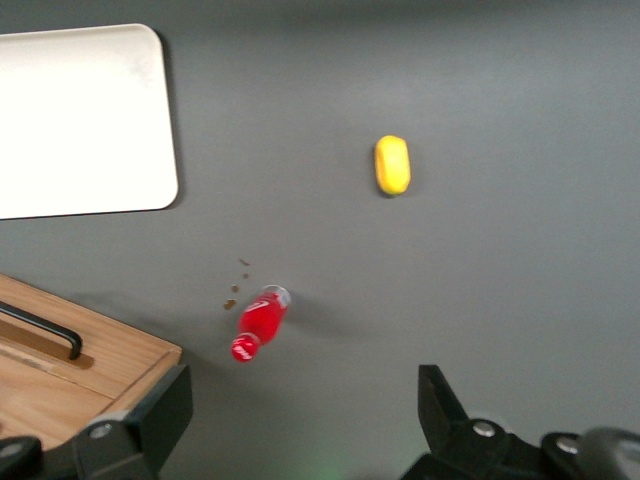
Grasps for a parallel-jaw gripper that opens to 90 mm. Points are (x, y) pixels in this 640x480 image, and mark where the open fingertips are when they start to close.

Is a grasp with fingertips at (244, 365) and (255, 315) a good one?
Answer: Yes

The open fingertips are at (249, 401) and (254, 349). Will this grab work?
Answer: No

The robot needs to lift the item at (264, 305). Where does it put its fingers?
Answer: [[227, 339], [271, 343]]

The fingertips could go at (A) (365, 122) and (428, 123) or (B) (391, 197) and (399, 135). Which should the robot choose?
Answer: B

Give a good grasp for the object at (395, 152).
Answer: [[370, 167], [412, 164]]

